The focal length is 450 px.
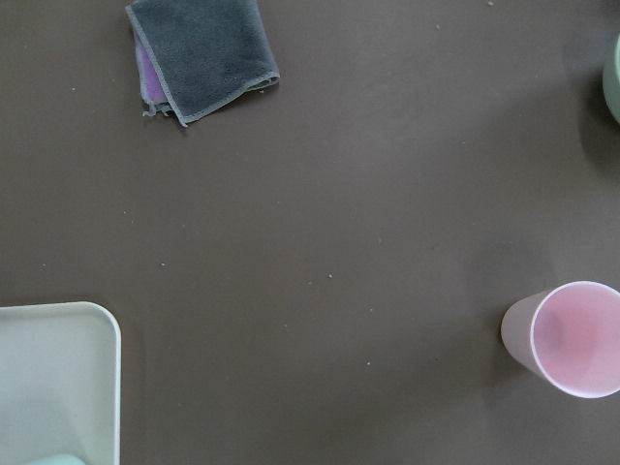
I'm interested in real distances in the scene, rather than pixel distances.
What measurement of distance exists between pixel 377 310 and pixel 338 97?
0.202 m

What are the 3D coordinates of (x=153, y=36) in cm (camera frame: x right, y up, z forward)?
(-15.3, 18.9, 43.3)

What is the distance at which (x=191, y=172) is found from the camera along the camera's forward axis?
41.9 centimetres

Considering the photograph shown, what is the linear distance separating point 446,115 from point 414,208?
0.094 m

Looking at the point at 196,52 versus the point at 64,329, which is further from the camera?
the point at 196,52

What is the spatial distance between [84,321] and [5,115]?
22.0 cm

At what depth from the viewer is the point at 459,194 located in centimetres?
40.5

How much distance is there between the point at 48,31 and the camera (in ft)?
1.480

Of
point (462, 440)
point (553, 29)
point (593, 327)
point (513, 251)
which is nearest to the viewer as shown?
point (593, 327)

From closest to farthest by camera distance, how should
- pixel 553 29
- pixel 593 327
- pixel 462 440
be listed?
pixel 593 327
pixel 462 440
pixel 553 29

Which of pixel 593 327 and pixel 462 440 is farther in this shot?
pixel 462 440

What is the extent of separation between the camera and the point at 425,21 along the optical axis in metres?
0.435

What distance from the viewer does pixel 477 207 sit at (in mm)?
402

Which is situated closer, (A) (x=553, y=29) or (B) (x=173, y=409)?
(B) (x=173, y=409)

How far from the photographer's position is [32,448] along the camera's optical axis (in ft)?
1.258

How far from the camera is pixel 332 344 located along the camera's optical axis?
38.8 centimetres

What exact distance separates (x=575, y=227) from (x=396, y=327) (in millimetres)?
182

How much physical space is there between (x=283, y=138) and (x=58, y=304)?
0.253m

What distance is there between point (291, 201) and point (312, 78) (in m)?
0.123

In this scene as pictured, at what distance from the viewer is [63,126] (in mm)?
433

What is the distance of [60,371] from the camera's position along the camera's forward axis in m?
0.393

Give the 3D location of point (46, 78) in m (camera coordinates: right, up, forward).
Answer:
(-0.262, 0.151, 0.442)

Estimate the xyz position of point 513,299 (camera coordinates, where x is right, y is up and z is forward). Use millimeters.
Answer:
(175, -59, 387)
